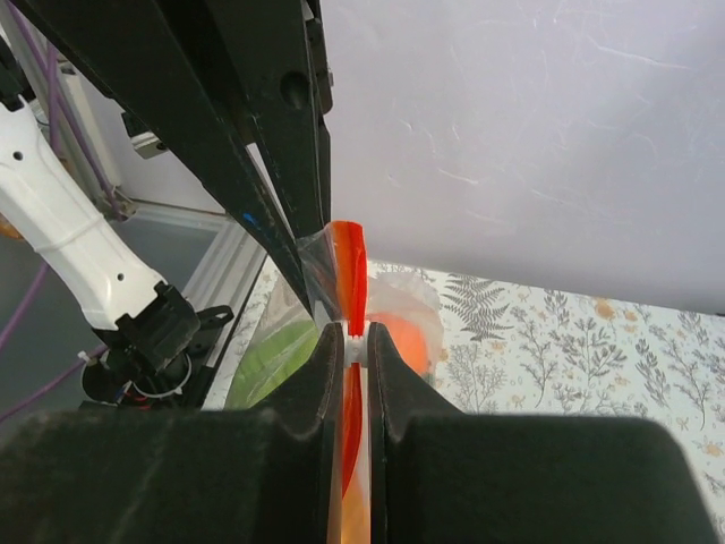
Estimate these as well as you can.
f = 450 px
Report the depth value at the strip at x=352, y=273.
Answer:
It's about 0.143 m away.
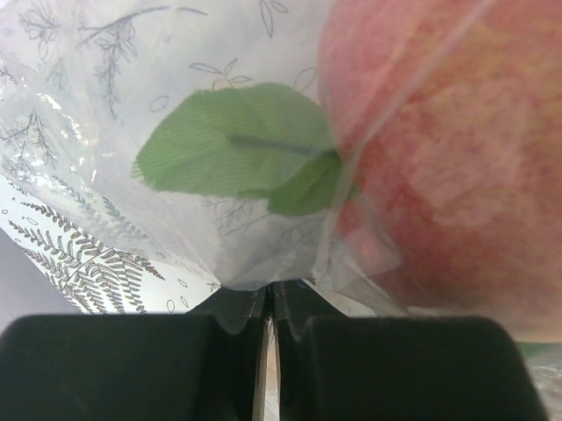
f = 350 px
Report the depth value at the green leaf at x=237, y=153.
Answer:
It's about 0.135 m away.
